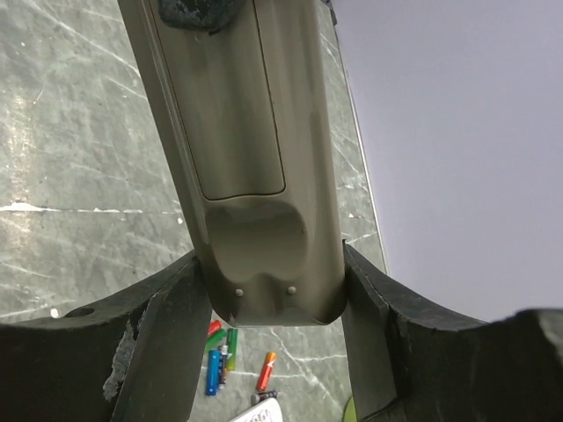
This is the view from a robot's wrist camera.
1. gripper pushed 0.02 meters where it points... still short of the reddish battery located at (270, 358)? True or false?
true
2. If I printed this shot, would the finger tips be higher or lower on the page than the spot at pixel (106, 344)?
higher
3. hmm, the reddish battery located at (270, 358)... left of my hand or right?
left
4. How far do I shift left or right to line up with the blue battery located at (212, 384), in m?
0.009 left
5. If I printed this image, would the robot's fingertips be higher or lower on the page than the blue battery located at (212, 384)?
higher
